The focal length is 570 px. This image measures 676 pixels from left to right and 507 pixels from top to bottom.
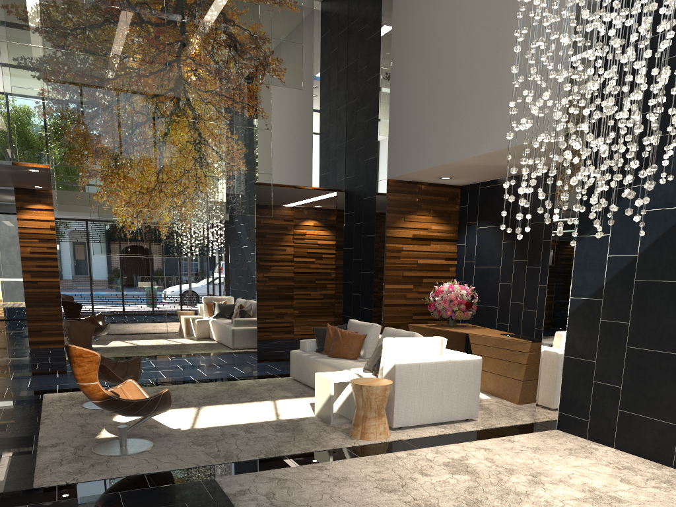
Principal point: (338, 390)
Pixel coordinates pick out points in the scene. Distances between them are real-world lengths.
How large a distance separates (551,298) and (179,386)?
4574mm

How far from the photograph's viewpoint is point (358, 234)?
9060mm

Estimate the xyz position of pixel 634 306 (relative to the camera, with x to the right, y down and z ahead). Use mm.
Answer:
(2490, -703, 4787)

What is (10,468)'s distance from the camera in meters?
4.33

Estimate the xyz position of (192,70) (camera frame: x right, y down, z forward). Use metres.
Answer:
(-1.84, -4.03, 7.18)

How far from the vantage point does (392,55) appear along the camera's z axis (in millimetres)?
7790

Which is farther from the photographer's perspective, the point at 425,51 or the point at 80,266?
the point at 80,266

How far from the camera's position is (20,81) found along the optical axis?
6.44 metres

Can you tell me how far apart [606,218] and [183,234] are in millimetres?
5108

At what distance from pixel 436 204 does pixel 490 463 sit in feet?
17.1

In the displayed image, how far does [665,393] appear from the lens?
4.60 metres

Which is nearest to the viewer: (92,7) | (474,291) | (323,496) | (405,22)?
(323,496)

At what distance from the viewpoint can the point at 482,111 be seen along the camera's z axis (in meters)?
6.27

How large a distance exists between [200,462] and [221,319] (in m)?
4.74

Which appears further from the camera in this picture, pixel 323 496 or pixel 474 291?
pixel 474 291

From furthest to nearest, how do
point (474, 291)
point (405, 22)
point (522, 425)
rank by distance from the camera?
point (474, 291) → point (405, 22) → point (522, 425)

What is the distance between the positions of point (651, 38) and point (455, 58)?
104 inches

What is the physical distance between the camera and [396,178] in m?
8.11

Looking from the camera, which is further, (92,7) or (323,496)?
(92,7)

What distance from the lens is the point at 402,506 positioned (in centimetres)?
374

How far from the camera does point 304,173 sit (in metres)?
9.01

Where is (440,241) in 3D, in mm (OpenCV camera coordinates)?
(1576, -2288, 8741)

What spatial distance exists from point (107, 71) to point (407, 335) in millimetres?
4772
